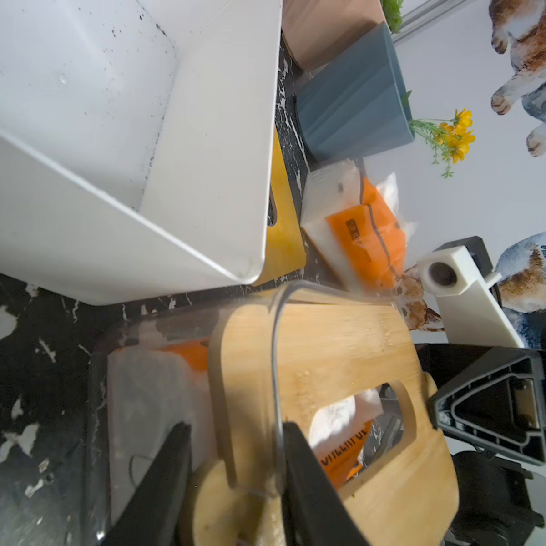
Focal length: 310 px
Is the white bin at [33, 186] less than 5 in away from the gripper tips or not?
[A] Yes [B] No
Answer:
A
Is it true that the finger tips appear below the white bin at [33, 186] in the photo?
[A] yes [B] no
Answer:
A
